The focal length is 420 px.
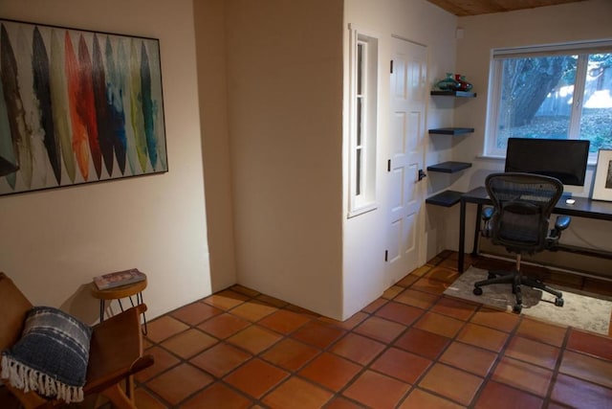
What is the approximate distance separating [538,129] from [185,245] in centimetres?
343

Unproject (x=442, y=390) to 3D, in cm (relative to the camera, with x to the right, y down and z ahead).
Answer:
(75, 102, 230)

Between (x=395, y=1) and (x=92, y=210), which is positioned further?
(x=395, y=1)

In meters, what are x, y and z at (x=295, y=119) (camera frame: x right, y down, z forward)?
(-0.08, -0.61, 3.00)

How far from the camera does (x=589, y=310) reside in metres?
3.18

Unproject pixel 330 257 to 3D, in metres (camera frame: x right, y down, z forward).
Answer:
(0.17, 0.38, 3.00)

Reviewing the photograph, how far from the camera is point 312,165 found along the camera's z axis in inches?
117

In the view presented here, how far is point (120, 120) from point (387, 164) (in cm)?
197

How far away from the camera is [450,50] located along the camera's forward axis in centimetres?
414

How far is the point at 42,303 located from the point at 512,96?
4.31 metres

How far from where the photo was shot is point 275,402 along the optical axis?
2.21 metres

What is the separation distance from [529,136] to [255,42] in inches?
110

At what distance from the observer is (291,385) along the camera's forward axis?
7.73 feet

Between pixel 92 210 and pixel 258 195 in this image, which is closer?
pixel 92 210

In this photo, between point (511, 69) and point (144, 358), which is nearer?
point (144, 358)

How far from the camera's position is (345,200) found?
2.88 metres

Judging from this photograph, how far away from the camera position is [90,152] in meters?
2.60

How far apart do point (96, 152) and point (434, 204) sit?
2930 mm

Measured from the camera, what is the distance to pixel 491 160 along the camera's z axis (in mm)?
4203

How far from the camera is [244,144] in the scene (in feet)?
11.0

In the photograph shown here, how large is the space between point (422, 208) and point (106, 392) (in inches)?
118

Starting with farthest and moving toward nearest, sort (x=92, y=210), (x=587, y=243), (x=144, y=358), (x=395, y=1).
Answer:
(x=587, y=243) > (x=395, y=1) > (x=92, y=210) > (x=144, y=358)

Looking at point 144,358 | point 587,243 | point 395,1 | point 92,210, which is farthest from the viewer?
point 587,243
